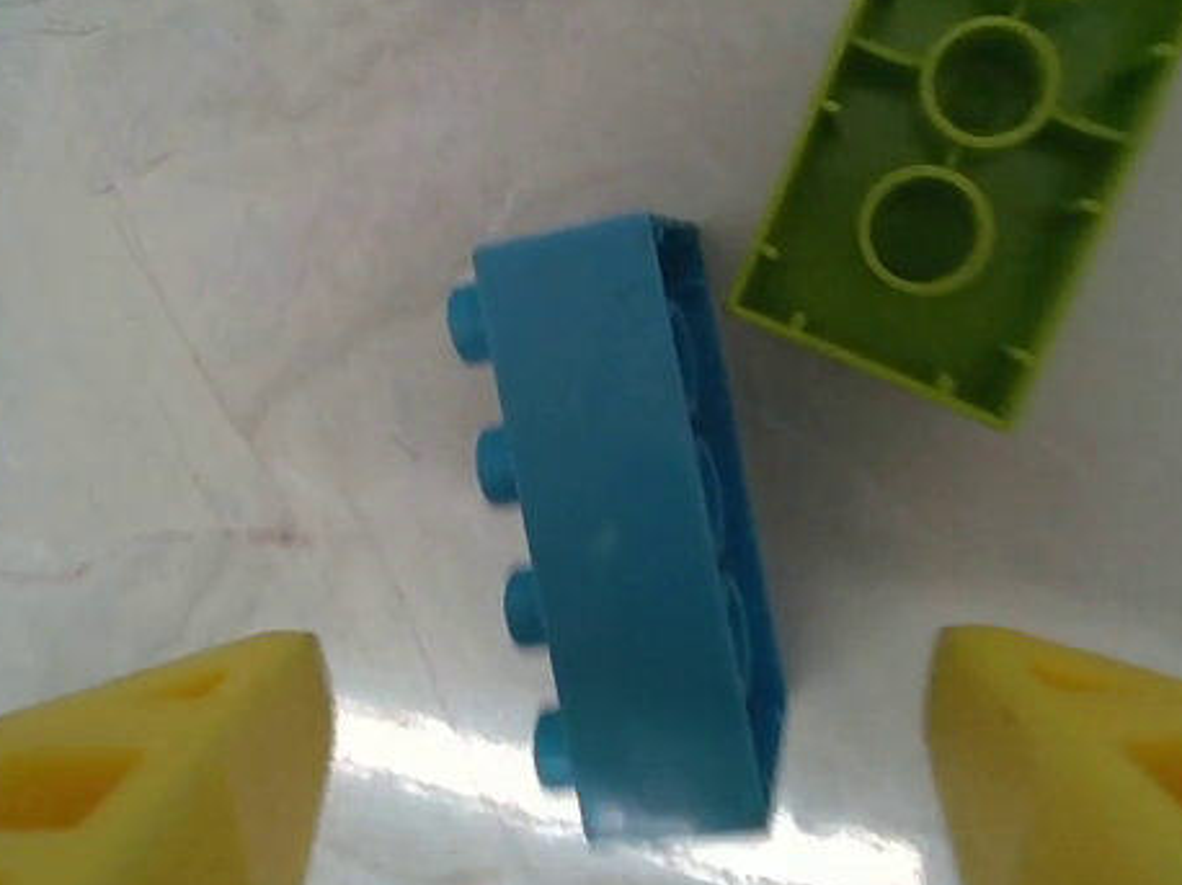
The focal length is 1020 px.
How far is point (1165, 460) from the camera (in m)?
0.118
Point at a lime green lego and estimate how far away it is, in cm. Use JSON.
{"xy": [1012, 63], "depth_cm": 10.4}
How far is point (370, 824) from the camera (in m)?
0.144
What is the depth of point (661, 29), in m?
0.130
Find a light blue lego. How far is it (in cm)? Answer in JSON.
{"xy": [628, 530], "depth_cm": 10.1}
